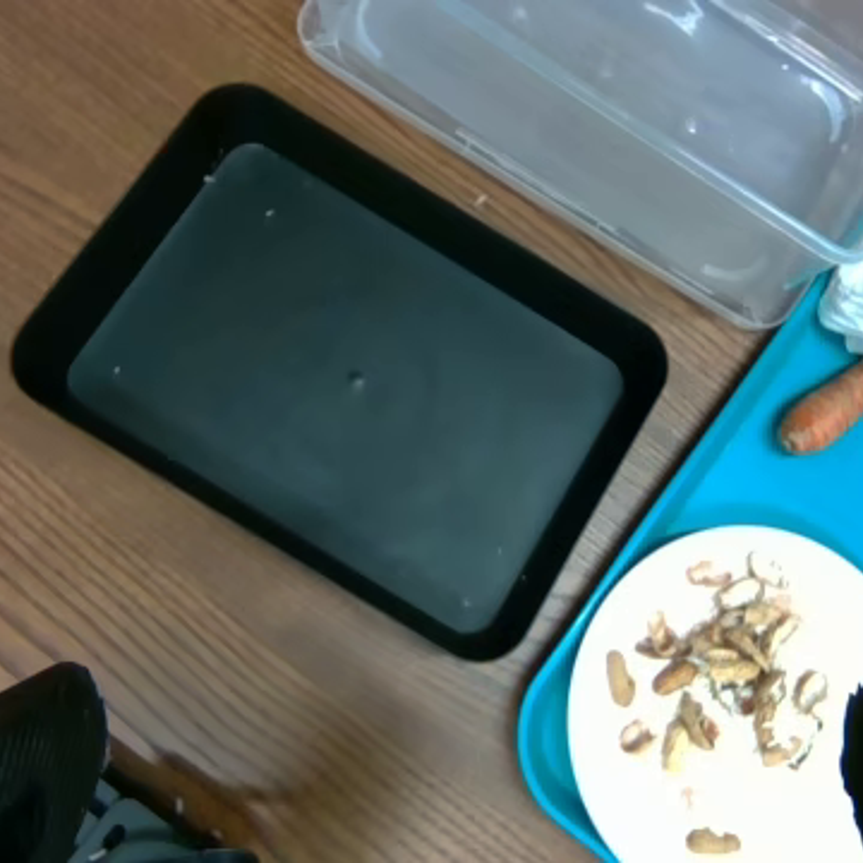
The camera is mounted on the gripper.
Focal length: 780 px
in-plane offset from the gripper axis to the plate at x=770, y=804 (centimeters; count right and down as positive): [15, 26]
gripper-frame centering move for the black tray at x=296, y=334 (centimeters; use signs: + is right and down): [-9, 6]
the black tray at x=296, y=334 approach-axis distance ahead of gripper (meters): 0.31
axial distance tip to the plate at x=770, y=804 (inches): 8
